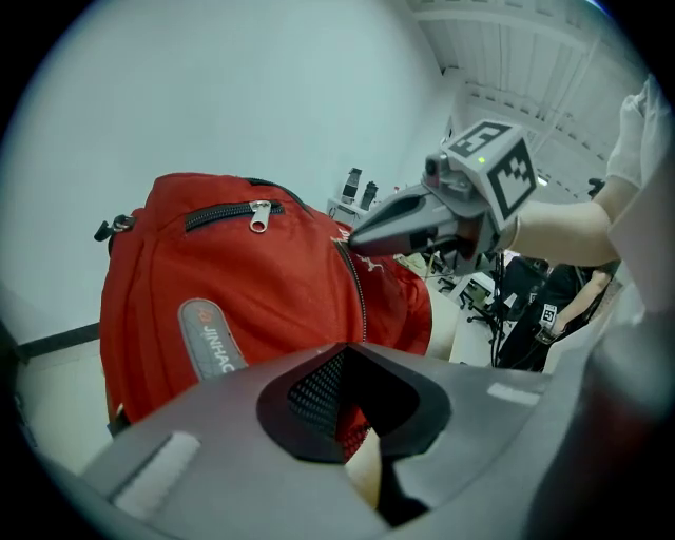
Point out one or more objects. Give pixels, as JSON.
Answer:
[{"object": "bag", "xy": [264, 284]}]

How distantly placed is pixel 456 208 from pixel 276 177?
2.951ft

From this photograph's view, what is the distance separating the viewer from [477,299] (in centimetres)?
212.3

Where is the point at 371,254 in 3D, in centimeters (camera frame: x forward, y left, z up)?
(16.7, -3.5, 1.5)

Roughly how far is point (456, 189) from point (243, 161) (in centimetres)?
85.6

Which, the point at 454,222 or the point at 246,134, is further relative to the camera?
the point at 246,134

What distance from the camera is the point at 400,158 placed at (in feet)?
4.54

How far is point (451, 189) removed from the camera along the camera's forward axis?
118 millimetres

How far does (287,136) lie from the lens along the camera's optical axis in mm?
659

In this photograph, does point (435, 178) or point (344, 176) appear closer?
point (435, 178)

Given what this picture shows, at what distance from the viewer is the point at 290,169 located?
0.79 metres

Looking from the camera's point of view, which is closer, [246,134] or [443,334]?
[443,334]

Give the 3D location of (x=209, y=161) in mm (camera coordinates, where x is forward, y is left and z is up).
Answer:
(497, 563, 464)

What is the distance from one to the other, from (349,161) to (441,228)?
45.75 inches

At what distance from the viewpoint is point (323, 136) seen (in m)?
0.78

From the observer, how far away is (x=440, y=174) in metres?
0.13

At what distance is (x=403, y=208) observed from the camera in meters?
0.18

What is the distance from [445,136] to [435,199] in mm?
2234
